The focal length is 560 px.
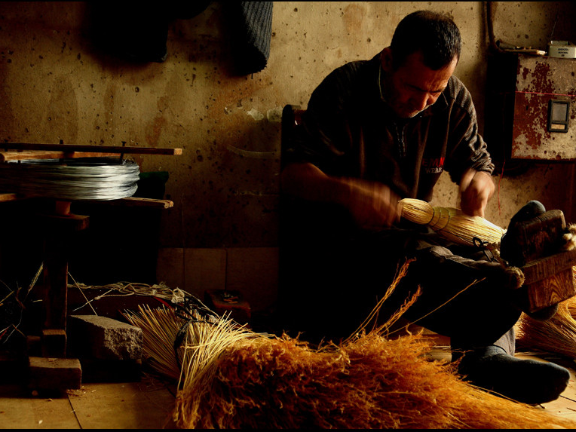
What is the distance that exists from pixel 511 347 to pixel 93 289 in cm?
199

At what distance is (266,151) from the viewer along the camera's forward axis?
352 centimetres

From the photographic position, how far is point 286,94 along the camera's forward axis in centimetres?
352

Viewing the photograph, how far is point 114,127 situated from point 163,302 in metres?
1.15

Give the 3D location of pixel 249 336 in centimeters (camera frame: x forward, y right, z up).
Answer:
(240, -16, -52)

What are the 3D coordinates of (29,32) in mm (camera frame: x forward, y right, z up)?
(3077, -1422, 1006)

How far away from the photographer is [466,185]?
2657 mm

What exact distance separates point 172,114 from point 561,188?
9.26 feet

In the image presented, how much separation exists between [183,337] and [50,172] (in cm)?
85

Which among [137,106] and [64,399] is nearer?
[64,399]

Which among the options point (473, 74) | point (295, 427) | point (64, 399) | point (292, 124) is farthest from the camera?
point (473, 74)

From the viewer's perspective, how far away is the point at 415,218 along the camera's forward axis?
2.57 m

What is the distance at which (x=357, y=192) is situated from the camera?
2419 mm

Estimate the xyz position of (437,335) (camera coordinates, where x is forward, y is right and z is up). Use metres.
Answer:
(3.30, 0.88, -0.70)

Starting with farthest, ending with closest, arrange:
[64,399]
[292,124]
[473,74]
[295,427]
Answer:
1. [473,74]
2. [292,124]
3. [64,399]
4. [295,427]

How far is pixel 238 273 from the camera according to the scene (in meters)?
3.56

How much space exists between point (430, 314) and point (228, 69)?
1.93 meters

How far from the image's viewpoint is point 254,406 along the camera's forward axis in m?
1.84

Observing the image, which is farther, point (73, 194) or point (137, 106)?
point (137, 106)

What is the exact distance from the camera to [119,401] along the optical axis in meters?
2.18

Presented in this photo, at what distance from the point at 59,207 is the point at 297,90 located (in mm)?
1724

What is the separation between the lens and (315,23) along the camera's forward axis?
3.53m

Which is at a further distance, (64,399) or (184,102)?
(184,102)
